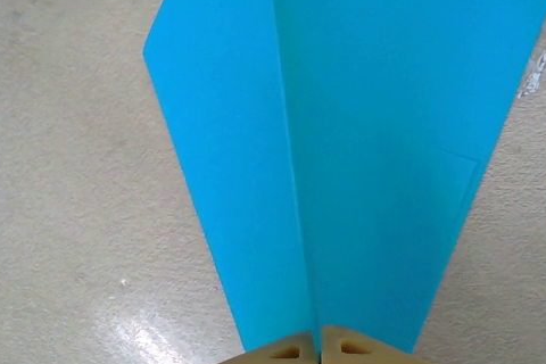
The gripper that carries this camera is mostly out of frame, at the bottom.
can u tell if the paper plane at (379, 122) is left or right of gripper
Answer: right
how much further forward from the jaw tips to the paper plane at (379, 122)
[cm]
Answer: 3.5 cm
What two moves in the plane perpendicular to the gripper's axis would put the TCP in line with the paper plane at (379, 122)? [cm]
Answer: right by 1.3 cm; up by 3.8 cm
